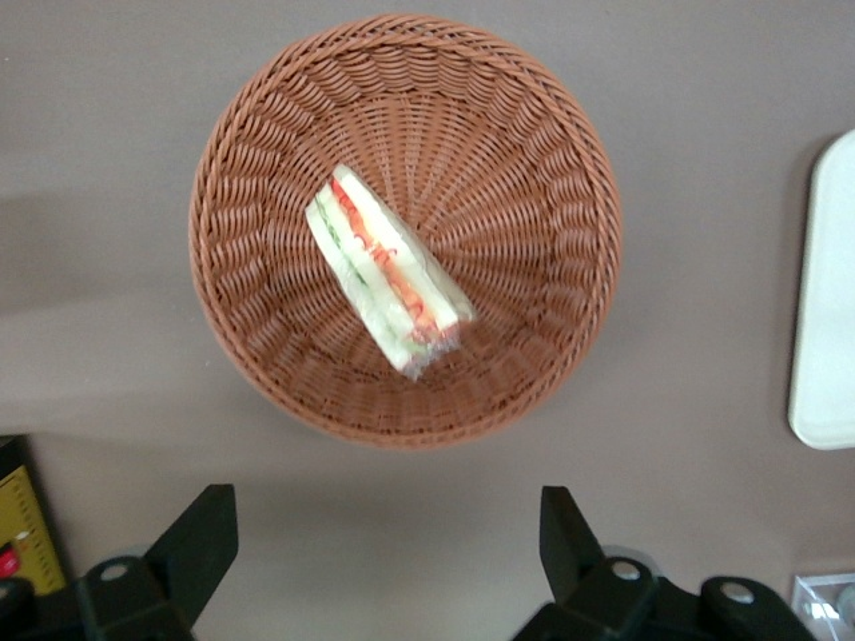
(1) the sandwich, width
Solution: 5.5 centimetres
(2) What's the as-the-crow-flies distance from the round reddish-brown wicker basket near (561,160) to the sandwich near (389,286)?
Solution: 15.0 centimetres
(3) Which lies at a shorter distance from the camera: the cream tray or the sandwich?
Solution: The sandwich
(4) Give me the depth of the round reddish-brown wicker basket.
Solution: 34.9 centimetres
